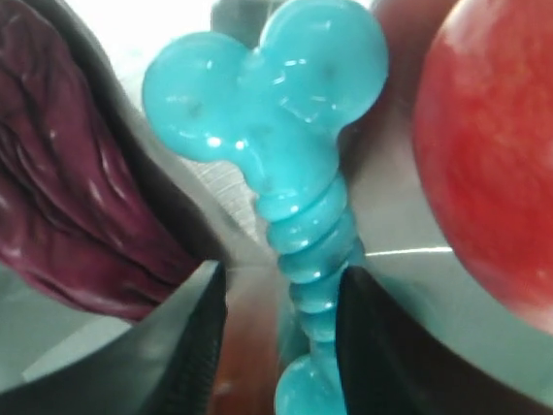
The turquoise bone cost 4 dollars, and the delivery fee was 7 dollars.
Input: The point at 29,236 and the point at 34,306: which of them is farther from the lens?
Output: point at 34,306
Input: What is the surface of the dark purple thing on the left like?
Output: It is shiny and wrinkled, with raised folds running along it.
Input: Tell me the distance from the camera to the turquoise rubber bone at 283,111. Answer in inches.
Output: 4.4
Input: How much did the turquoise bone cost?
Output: The turquoise bone cost 4 dollars.
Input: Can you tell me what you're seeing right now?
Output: I see a glossy turquoise bone in the middle, with the tips of my two black gripper fingers near its lower part. A dark purple, wrinkled object is on the left, and a smooth, rounded red object is on the right. They are resting on a shiny, reflective surface.
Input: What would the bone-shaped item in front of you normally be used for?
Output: It looks like a chew toy for a dog to bite and play with.
